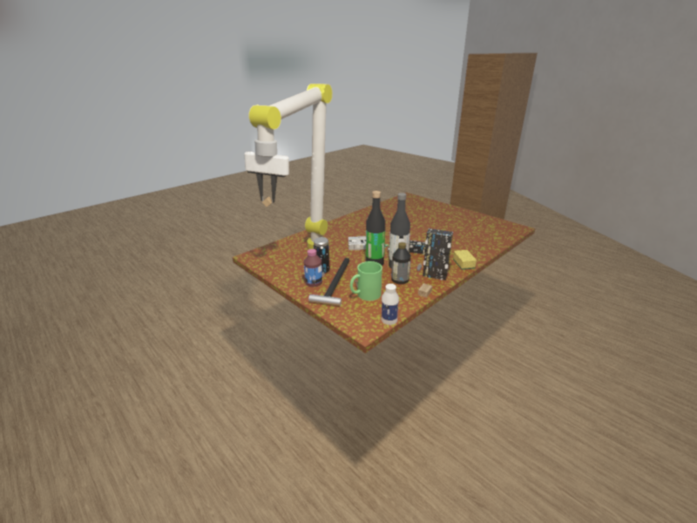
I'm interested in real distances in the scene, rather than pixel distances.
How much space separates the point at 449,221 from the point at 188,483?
1.661m

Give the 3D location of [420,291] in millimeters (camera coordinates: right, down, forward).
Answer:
(253, 106, 1320)

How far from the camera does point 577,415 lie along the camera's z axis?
1.819 metres

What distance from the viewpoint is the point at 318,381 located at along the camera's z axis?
6.666ft

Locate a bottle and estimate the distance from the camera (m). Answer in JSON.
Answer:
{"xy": [389, 305], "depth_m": 1.153}

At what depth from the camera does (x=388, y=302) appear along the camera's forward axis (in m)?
1.148

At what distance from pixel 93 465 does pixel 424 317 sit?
6.267 ft

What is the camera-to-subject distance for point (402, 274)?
1.371m

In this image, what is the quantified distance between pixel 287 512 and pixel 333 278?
3.044ft

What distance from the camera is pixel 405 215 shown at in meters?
1.394

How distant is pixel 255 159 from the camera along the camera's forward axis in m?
1.233

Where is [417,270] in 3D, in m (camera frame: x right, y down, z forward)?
(0.273, 0.036, 1.475)

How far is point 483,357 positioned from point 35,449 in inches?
89.41

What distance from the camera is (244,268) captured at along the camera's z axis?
60.96 inches

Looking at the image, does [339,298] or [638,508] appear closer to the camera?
[339,298]

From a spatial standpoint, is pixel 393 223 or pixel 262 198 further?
pixel 393 223

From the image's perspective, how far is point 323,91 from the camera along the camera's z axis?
139.0 centimetres

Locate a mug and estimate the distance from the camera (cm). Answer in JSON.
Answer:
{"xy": [368, 281], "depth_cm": 126.5}
